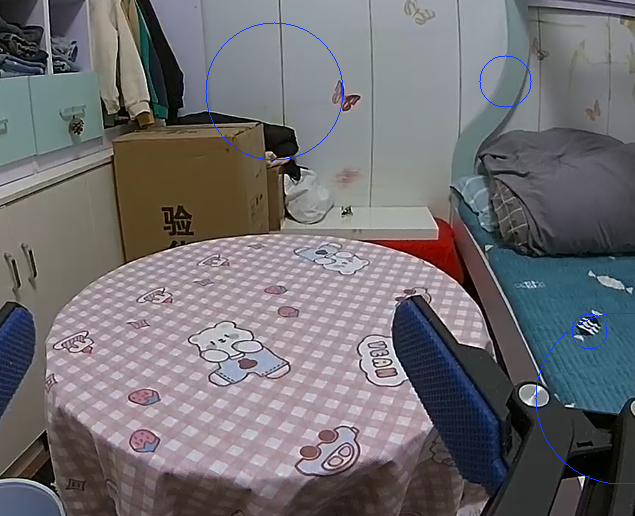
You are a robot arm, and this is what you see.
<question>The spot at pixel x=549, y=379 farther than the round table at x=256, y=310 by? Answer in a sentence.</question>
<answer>Measured from the camera, the spot at pixel x=549, y=379 sits behind the round table at x=256, y=310 by 241 millimeters.</answer>
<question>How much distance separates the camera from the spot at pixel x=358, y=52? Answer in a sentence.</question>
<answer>The range from the camera to the spot at pixel x=358, y=52 is 1793 millimeters.</answer>
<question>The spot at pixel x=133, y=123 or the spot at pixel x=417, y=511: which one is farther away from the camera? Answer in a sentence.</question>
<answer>Of the spot at pixel x=133, y=123 and the spot at pixel x=417, y=511, the more distant from the viewpoint is the spot at pixel x=133, y=123.</answer>
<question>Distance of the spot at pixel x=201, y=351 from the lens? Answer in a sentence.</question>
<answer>In camera coordinates, the spot at pixel x=201, y=351 has a depth of 500 millimeters.</answer>
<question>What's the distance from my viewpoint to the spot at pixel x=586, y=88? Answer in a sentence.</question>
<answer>In this image, the depth of the spot at pixel x=586, y=88 is roughly 1736 millimeters.</answer>
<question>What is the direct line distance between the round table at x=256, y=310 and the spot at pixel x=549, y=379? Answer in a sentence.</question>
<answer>Going straight from the round table at x=256, y=310 to the spot at pixel x=549, y=379 covers 651 millimeters.</answer>
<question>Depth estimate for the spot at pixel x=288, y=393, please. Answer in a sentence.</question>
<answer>Along the camera's viewing axis, the spot at pixel x=288, y=393 is 442 millimeters out.</answer>
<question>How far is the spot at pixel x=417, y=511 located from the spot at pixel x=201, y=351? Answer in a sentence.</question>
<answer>Measured point to point, the spot at pixel x=417, y=511 and the spot at pixel x=201, y=351 are 336 millimeters apart.</answer>
